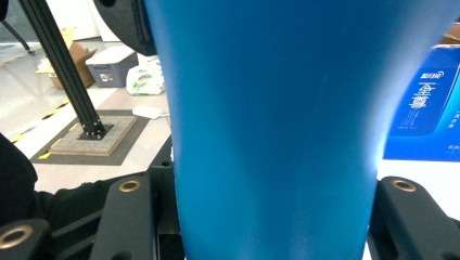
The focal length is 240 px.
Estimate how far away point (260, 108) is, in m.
0.045
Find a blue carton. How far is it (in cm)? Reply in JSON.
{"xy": [423, 137], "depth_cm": 31.2}
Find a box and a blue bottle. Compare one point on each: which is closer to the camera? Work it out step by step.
Box: pixel (111, 63), depth ≈ 205.5 cm
Blue bottle: pixel (288, 70), depth ≈ 4.1 cm
Compare the depths: 4.1 < 205.5
Answer: blue bottle
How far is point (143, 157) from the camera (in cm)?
140.8
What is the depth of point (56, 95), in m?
2.300
